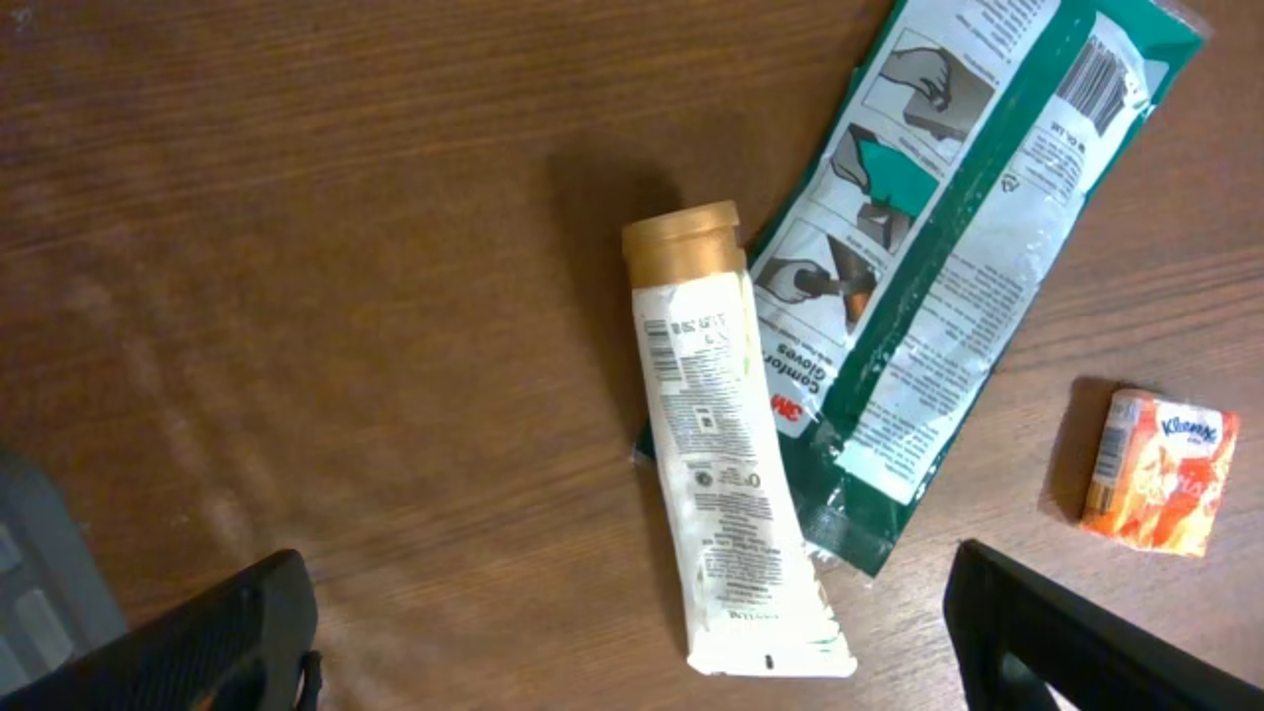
If the arm adds an item to the right end of the row formed by the green packet seen at (1008, 91) and the gold cap seen at (682, 247), which one does it go next to, the gold cap seen at (682, 247) or the green packet seen at (1008, 91)?
[1] the green packet
[2] the gold cap
=> 1
If the image were flipped so that up becomes down, which side of the green packet seen at (1008, 91) would the gold cap seen at (682, 247) be on, left or right?
[1] right
[2] left
=> 2
With only a small cloth at hand, which would be harder to cover completely, the small orange tissue pack seen at (1166, 453) or the gold cap seen at (682, 247)?
[1] the small orange tissue pack
[2] the gold cap
=> 1
